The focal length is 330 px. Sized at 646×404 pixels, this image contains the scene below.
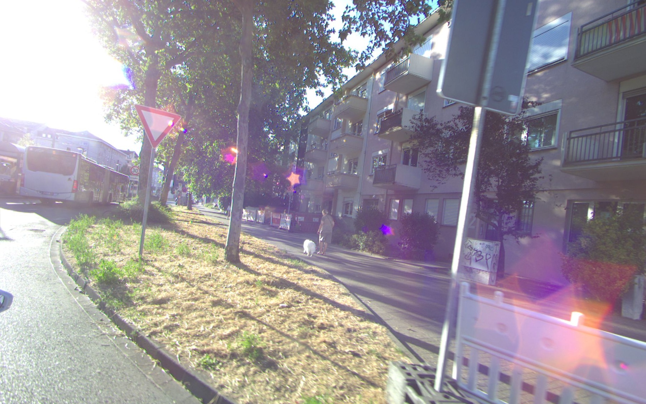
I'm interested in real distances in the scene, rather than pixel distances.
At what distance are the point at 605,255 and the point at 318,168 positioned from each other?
27811mm

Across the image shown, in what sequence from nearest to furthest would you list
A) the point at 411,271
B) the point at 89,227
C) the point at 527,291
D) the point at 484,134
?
the point at 484,134 < the point at 527,291 < the point at 411,271 < the point at 89,227

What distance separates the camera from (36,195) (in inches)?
674

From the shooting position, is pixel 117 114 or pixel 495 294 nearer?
pixel 495 294

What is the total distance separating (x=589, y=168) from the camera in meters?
8.34

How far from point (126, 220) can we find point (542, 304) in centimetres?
1419

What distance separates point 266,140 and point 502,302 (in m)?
27.2

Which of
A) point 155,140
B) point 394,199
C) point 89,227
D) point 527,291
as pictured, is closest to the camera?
point 155,140

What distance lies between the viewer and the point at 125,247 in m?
7.87

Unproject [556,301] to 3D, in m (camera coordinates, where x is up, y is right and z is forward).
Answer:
(-2.02, 5.41, 7.75)

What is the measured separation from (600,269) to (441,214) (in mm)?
8738

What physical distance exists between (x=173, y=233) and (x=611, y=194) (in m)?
13.5

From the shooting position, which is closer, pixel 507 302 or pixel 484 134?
pixel 484 134

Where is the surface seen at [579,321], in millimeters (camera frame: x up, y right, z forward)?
(-1956, 4716, 6149)

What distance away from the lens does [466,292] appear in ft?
24.8

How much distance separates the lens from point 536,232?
36.4 feet

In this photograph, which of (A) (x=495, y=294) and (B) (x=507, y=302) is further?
(A) (x=495, y=294)

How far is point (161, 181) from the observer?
80.8 ft

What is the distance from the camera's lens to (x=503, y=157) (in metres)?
9.66

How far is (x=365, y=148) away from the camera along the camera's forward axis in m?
23.7

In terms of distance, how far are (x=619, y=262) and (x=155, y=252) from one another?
9562 millimetres

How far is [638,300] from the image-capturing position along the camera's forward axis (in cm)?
667

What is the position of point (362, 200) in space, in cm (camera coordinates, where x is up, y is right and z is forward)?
(71, 272, 2347)
